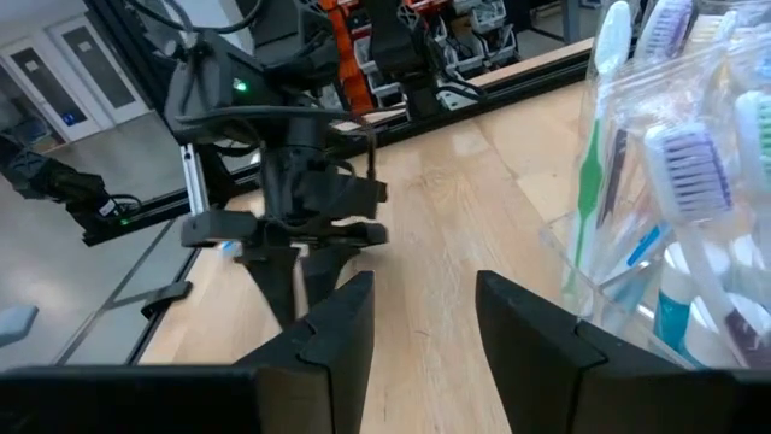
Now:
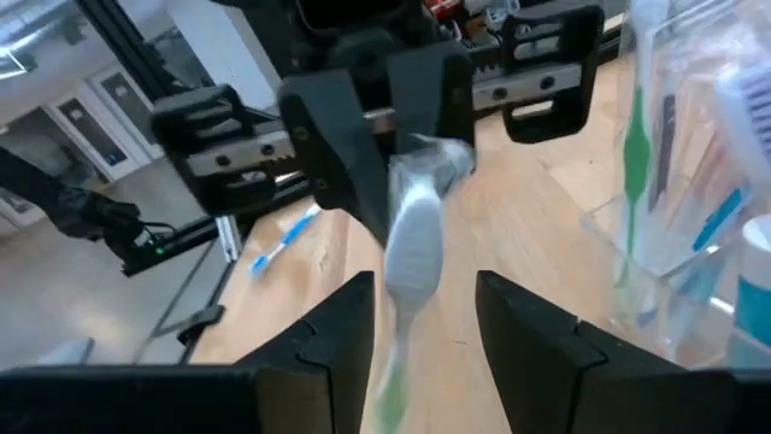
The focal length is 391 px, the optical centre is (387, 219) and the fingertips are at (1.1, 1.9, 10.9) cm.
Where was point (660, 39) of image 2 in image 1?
[609, 94]
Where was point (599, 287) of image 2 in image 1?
[549, 292]
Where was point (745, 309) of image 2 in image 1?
[661, 318]
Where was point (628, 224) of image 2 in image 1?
[577, 238]
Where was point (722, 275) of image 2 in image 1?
[649, 287]
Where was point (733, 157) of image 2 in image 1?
[655, 196]
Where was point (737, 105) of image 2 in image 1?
[658, 157]
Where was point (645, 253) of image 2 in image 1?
[589, 264]
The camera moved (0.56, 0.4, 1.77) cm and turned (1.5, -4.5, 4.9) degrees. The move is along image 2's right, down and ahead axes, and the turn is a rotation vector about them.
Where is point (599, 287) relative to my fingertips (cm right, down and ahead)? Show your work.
In image 1: (549, 292)
Lens distortion: small
Corrected for the turn = (549, 292) rotated by (-1.5, 4.5, -4.9) degrees = (594, 290)
Parallax in x = 594 - 599 = -5 px, too small to triangulate
Estimated depth ≈ 26.5 cm
Right of the camera ≈ 14.5 cm
Down from the camera ≈ 4.7 cm
From the fingertips = (right, down, depth) - fingertips = (14.5, 4.7, 26.5) - (1.1, 1.9, 10.9) = (13.4, 2.8, 15.6) cm
Between the fingers? no
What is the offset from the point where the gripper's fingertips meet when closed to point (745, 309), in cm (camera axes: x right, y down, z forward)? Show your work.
In image 1: (661, 318)
Lens distortion: small
Corrected for the turn = (661, 318) rotated by (-1.5, 4.5, -4.9) degrees = (720, 309)
Parallax in x = 720 - 745 = -25 px
Pixels from centre = 720 - 387 = 333 px
Depth = (focal length * move right - pixels from centre * move ahead) / parallax = (391 * 0.56 - 333 * 1.77) / (-25) = (218.96 - 589.41) / (-25) = -370.45 / (-25) = 14.8 cm
Right of the camera = (x - centre x) * depth / focal length = (745 - 387) * 14.8 / 391 = 13.6 cm
Down from the camera = (y - centre y) * depth / focal length = (309 - 219) * 14.8 / 391 = 3.4 cm
From the fingertips = (right, down, depth) - fingertips = (13.6, 3.4, 14.8) - (1.1, 1.9, 10.9) = (12.5, 1.5, 3.9) cm
Between the fingers? no
